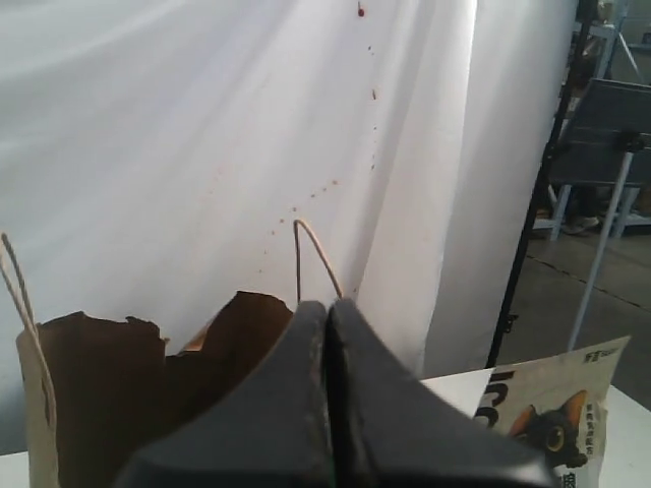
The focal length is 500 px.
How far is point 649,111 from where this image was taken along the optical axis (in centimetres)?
142.1

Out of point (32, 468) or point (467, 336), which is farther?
point (467, 336)

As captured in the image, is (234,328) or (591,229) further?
(591,229)

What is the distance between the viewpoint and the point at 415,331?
0.908 metres

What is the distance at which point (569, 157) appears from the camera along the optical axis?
1387mm

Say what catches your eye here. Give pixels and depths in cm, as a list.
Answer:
- paper bag (133, 398): 44.1 cm

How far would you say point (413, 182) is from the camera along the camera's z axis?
0.835 m

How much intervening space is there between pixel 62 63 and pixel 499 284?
3.058ft

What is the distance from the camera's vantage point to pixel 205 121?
707mm

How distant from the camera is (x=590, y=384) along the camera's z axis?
523mm

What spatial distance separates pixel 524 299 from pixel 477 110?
8.456 ft

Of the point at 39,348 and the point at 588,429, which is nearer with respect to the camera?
the point at 39,348

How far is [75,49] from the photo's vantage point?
613 millimetres

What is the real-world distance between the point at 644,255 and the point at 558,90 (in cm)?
407.1

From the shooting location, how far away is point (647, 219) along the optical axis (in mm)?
5163

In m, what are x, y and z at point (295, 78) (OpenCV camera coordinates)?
(-0.042, -0.212, 0.746)

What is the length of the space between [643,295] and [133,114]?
380.6cm

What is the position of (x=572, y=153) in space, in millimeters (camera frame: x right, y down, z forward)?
(682, -187, 1386)
